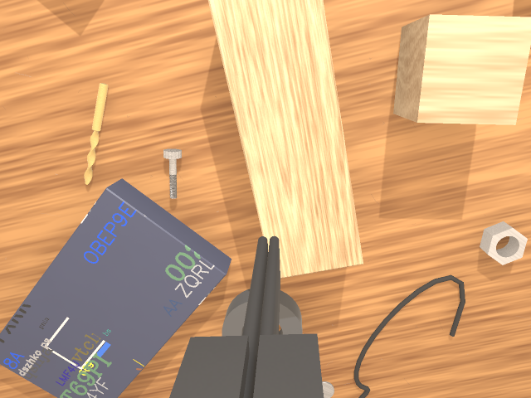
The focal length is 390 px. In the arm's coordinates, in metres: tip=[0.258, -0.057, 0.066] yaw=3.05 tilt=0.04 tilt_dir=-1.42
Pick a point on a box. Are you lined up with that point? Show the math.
Box: pixel (109, 298)
Where the gripper would land: (276, 205)
Error right in the picture: about -0.123 m
Error up in the picture: about -0.077 m
Picture right, in the arm's axes = (cos(yaw), sin(yaw)) = (cos(3.05), sin(3.05)) = (-0.996, 0.091)
Picture up, in the arm's axes = (-sin(yaw), cos(yaw)) = (-0.091, -0.996)
Move = error right * picture right + error up * picture up = -0.123 * (-0.996, 0.091) + (-0.077) * (-0.091, -0.996) = (0.130, 0.065) m
Target = tip + move = (0.258, -0.057) + (0.130, 0.065) = (0.388, 0.008) m
Distance to move = sqrt(0.130^2 + 0.065^2) = 0.145 m
Lined up (within 0.02 m)? 0.145 >= 0.02, so no
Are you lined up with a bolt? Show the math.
Bolt: pixel (172, 168)
Where the gripper would land: (276, 205)
Error right in the picture: about -0.073 m
Error up in the picture: about 0.013 m
Picture right, in the arm's axes = (cos(yaw), sin(yaw)) = (cos(3.05), sin(3.05)) = (-0.996, 0.091)
Picture up, in the arm's axes = (-sin(yaw), cos(yaw)) = (-0.091, -0.996)
Move = error right * picture right + error up * picture up = -0.073 * (-0.996, 0.091) + 0.013 * (-0.091, -0.996) = (0.072, -0.020) m
Target = tip + move = (0.258, -0.057) + (0.072, -0.020) = (0.330, -0.077) m
Distance to move = sqrt(0.072^2 + (-0.020)^2) = 0.075 m
Lined up (within 0.02 m)? 0.075 >= 0.02, so no
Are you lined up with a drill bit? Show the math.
Drill bit: pixel (96, 129)
Where the gripper would land: (276, 205)
Error right in the picture: about -0.122 m
Error up in the picture: about 0.041 m
Picture right, in the arm's axes = (cos(yaw), sin(yaw)) = (cos(3.05), sin(3.05)) = (-0.996, 0.091)
Picture up, in the arm's axes = (-sin(yaw), cos(yaw)) = (-0.091, -0.996)
Move = error right * picture right + error up * picture up = -0.122 * (-0.996, 0.091) + 0.041 * (-0.091, -0.996) = (0.118, -0.052) m
Target = tip + move = (0.258, -0.057) + (0.118, -0.052) = (0.376, -0.109) m
Distance to move = sqrt(0.118^2 + (-0.052)^2) = 0.129 m
Lined up (within 0.02 m)? 0.129 >= 0.02, so no
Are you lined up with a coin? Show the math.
Coin: pixel (328, 390)
Where the gripper would land: (276, 205)
Error right in the picture: about 0.036 m
Error up in the picture: about -0.184 m
Picture right, in the arm's axes = (cos(yaw), sin(yaw)) = (cos(3.05), sin(3.05)) = (-0.996, 0.091)
Picture up, in the arm's axes = (-sin(yaw), cos(yaw)) = (-0.091, -0.996)
Move = error right * picture right + error up * picture up = 0.036 * (-0.996, 0.091) + (-0.184) * (-0.091, -0.996) = (-0.019, 0.187) m
Target = tip + move = (0.258, -0.057) + (-0.019, 0.187) = (0.239, 0.130) m
Distance to move = sqrt((-0.019)^2 + 0.187^2) = 0.188 m
Lined up (within 0.02 m)? 0.188 >= 0.02, so no
